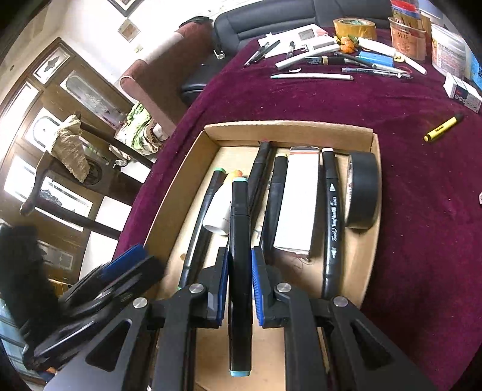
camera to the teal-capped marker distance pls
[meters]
0.120 meters
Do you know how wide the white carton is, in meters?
0.027 meters
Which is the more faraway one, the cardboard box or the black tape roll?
the cardboard box
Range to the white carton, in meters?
0.138 meters
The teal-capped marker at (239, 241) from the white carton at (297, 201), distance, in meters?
0.054 meters
